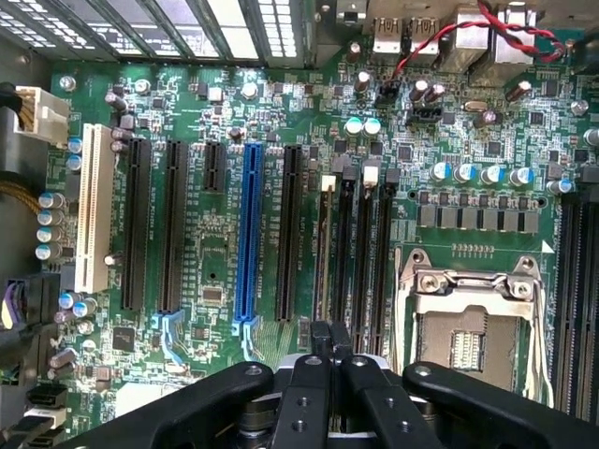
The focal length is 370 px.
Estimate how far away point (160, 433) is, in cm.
7.5
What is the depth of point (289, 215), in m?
0.187
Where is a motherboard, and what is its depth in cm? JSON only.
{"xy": [263, 203], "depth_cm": 19.5}
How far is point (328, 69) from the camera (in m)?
0.193
